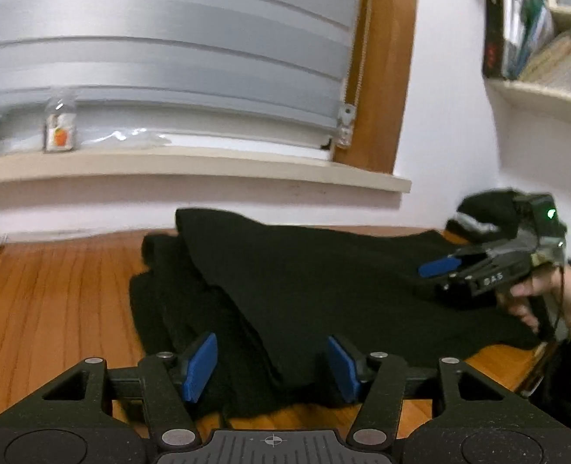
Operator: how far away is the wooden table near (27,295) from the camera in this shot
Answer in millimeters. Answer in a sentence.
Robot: The wooden table near (27,295) lies at roughly 224 mm from the camera.
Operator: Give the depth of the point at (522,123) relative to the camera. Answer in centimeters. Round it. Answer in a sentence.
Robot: Measured from the camera, the point at (522,123) is 84 cm away.
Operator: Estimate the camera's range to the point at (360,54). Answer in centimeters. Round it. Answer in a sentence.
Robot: In camera coordinates, the point at (360,54) has a depth of 58 cm.
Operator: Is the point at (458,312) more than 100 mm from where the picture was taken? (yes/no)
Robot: Yes.
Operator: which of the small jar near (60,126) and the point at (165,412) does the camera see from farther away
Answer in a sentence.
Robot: In terms of distance to the camera, between the small jar near (60,126) and the point at (165,412) the larger belongs to the small jar near (60,126).
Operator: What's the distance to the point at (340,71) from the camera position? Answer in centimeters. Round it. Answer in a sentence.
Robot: The distance from the camera to the point at (340,71) is 60 cm.
